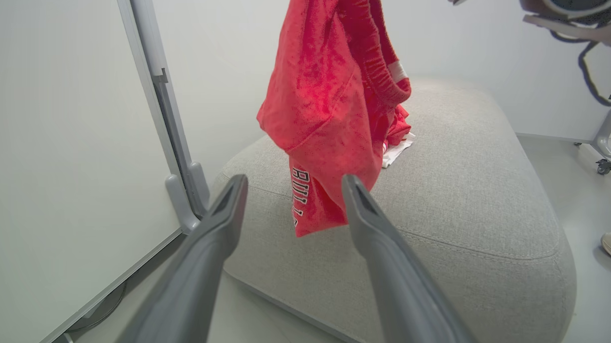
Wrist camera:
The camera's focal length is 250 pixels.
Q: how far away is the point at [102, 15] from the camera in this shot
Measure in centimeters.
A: I'd estimate 43.5 centimetres.
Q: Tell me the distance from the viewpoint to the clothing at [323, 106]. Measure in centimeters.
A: 15.4 centimetres, roughly.
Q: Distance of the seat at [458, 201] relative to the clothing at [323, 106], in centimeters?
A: Estimated: 25.9 centimetres.
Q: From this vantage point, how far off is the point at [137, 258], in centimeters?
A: Somewhere near 60.6 centimetres.
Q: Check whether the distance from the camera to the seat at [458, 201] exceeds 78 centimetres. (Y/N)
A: N.
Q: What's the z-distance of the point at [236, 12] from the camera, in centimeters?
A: Maybe 73.3 centimetres.
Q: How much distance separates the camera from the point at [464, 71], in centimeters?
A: About 108.5 centimetres from the camera.
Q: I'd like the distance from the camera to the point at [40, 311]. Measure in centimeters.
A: Looks like 43.3 centimetres.
